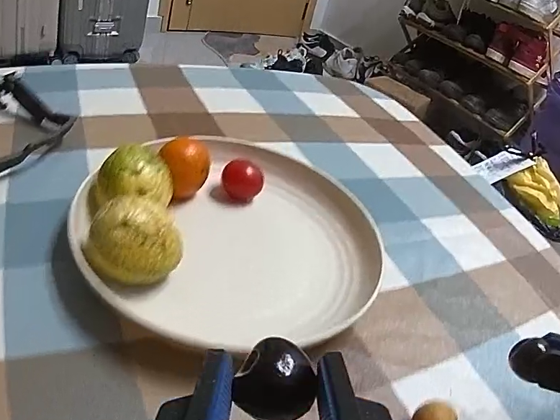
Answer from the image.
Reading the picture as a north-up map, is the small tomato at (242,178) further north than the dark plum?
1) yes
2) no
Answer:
1) yes
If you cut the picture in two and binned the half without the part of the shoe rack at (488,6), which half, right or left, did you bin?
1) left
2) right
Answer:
1) left
